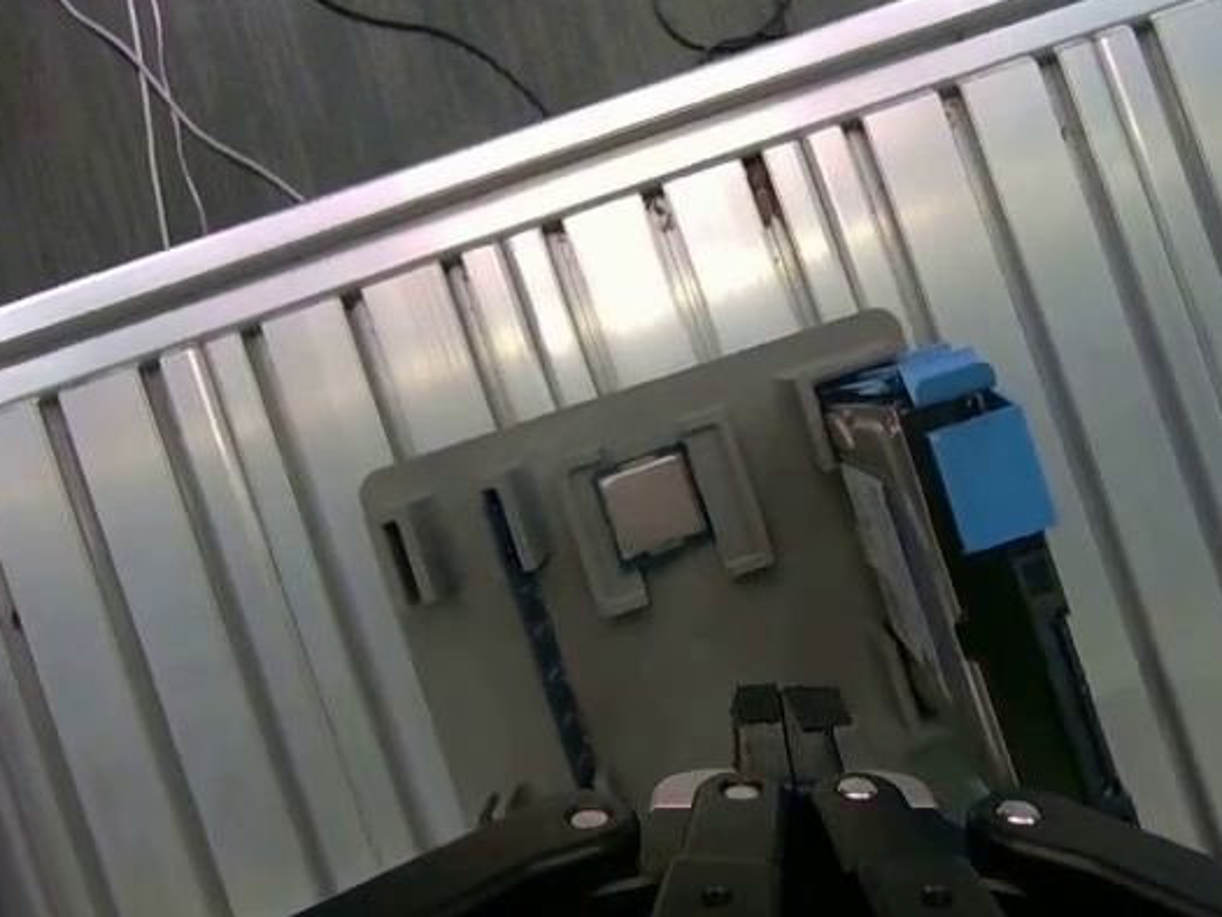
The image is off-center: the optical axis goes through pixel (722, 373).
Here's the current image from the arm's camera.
Estimate the camera-relative 3D coordinates of the square silver chip. Units: cm. Axes: x right, y forward, z up. Answer: (-2.5, 32.8, -4.6)
